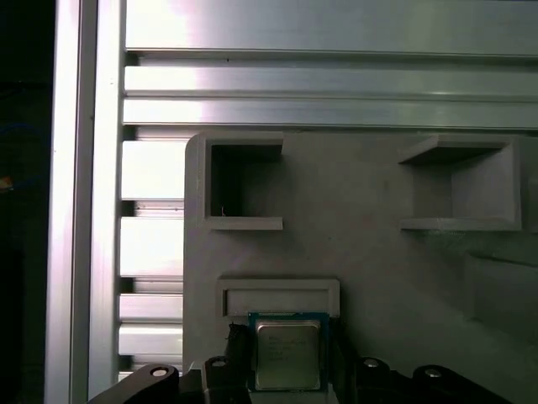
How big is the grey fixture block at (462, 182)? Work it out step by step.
True span ≈ 4.7 cm
Opposite edges: (413, 184), (519, 181)
Apparent span = sqrt((519 - 413)^2 + (184 - 181)^2) = 106 px
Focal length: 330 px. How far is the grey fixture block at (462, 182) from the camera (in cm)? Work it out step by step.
Depth = focal length * true span / apparent span = 330 * 4.7 / 106 = 14.6 cm
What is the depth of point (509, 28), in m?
0.18
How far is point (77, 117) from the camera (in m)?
0.18
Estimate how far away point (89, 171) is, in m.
0.18
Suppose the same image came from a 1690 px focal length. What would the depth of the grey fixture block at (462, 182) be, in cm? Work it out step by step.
Depth = focal length * true span / apparent span = 1690 * 4.7 / 106 = 74.9 cm
